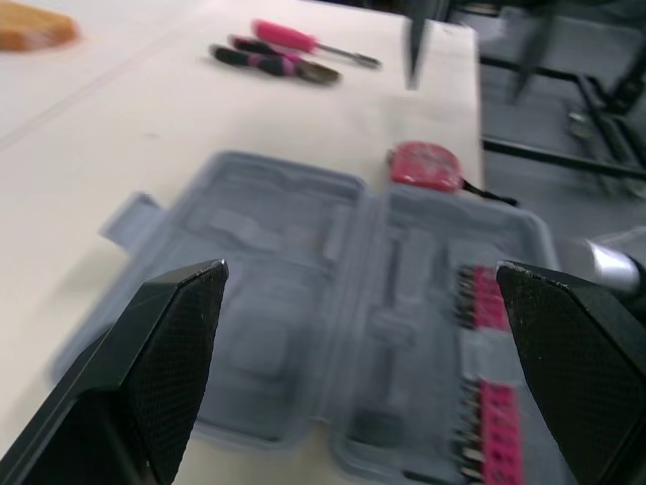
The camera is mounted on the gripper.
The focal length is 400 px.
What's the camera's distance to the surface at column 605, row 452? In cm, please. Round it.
I'd estimate 6 centimeters.
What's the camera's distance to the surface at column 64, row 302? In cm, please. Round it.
Approximately 22 centimeters.
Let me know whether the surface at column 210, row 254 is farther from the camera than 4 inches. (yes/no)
Yes
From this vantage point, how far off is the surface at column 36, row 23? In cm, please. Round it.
I'd estimate 44 centimeters.
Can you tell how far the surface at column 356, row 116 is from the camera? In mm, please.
The camera is 405 millimeters from the surface at column 356, row 116.
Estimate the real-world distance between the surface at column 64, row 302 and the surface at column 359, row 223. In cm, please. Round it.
About 18 centimeters, straight-line.
